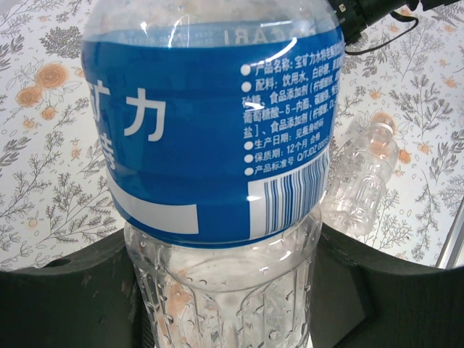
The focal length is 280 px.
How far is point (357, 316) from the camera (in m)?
0.07
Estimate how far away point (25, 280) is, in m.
0.05
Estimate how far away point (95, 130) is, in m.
0.38
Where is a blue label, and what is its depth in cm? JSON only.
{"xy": [214, 133], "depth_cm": 5.6}
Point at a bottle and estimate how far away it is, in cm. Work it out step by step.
Location: (357, 191)
Edge pixels: (339, 166), (385, 183)
Apparent span = √((385 − 339)² + (183 − 166)²) = 49 px
True span ≈ 7.0 cm
Depth = focal length × true span ÷ apparent span = 280 × 7.0 ÷ 49 = 40.0 cm
